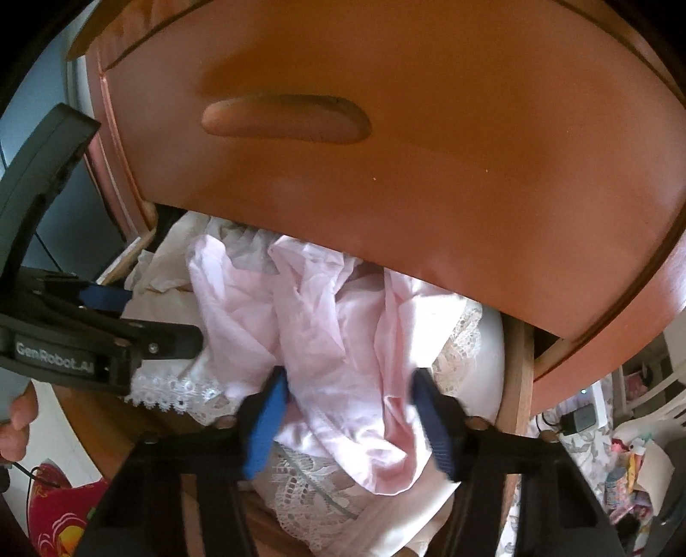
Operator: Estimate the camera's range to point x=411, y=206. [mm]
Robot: It's about 124 mm away.
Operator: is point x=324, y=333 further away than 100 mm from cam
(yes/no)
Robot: Yes
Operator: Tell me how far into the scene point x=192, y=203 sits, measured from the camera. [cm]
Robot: It's roughly 19.3 cm from the lens.
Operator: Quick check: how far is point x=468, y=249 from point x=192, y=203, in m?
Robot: Somewhere around 0.216 m.
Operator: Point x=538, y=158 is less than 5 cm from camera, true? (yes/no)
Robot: No
